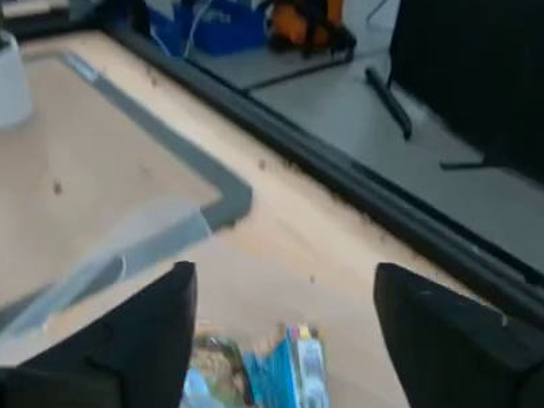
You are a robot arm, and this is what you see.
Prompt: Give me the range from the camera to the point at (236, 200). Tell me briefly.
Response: The depth is 37.1cm.

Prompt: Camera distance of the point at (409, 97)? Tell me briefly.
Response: The camera is 252.1cm from the point at (409, 97).

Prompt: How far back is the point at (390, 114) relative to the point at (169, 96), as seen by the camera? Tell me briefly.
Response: Looks like 184.2cm.

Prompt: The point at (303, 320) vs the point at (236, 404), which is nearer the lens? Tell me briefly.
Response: The point at (236, 404) is closest.

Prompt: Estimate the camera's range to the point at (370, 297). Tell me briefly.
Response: That's 30.6cm.

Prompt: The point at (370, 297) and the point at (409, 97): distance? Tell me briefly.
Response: 241.7cm or so.

